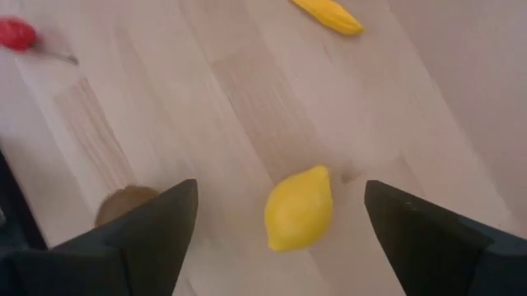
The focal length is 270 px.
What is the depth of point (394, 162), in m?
0.203
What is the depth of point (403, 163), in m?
0.202
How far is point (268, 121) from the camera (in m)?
0.213
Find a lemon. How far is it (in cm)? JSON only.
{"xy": [300, 208], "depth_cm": 16.9}
